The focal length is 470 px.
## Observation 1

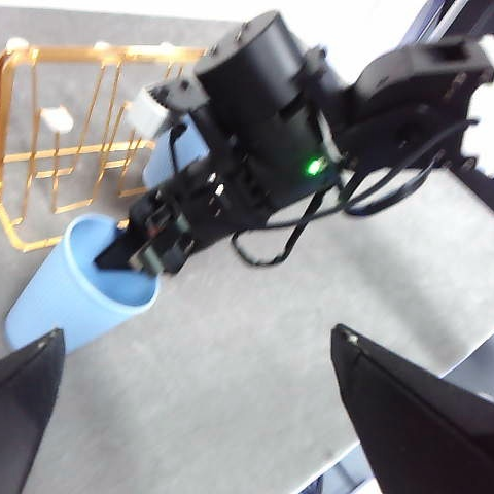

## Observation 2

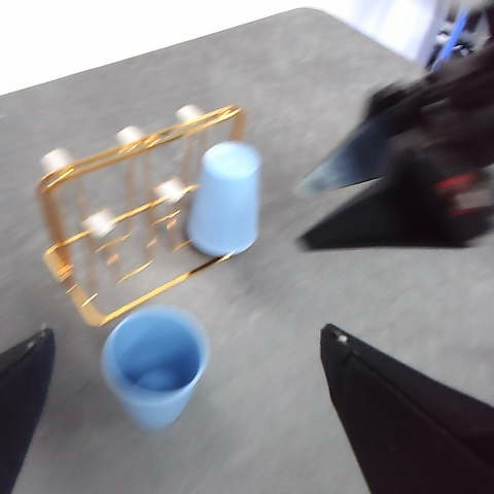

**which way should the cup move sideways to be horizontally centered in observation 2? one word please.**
right

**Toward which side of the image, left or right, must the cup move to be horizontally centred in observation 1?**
right

